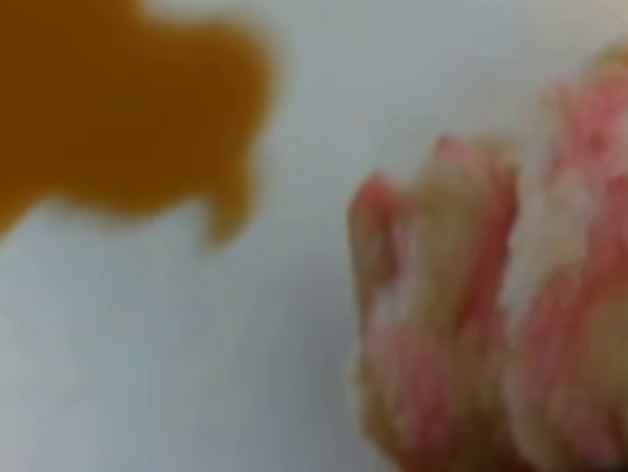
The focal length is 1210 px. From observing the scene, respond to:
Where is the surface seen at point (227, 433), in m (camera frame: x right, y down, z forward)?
(-0.012, 0.027, 0.164)

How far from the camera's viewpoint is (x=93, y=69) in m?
0.169

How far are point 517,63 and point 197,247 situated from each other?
0.056 m

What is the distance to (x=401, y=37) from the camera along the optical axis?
18.1 centimetres

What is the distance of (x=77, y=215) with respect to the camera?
0.165 m

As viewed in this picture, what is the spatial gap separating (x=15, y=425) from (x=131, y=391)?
0.016 meters

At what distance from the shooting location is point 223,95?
17.3cm

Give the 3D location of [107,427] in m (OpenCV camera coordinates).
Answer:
(-0.028, 0.025, 0.160)

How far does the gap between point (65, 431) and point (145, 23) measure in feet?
0.192

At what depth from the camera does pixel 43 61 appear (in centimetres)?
16.8

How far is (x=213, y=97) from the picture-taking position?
0.172 m

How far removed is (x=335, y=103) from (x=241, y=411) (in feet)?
0.152

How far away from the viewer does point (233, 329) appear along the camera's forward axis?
0.167 meters

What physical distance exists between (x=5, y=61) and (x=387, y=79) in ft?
0.180

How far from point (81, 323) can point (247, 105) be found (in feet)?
0.128

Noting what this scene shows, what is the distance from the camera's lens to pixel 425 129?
0.179 metres

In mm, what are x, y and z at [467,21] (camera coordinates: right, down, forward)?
(22, -32, 184)

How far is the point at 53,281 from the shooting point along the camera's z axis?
162 millimetres
